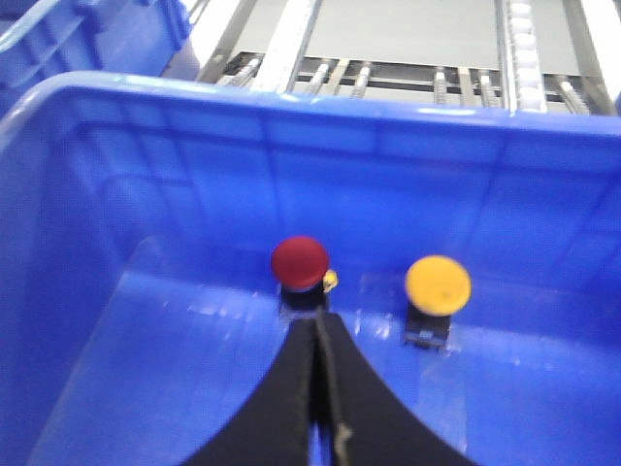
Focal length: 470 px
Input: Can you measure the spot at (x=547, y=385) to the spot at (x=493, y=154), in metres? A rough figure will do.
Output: 0.16 m
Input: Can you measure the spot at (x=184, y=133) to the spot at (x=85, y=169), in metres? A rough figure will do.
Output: 0.08 m
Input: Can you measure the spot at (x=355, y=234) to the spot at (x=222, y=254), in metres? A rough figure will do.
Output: 0.12 m
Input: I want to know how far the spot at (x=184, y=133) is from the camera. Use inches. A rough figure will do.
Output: 12 in
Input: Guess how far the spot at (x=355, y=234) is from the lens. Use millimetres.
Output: 349 mm
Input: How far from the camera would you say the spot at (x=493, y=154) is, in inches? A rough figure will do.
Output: 10 in
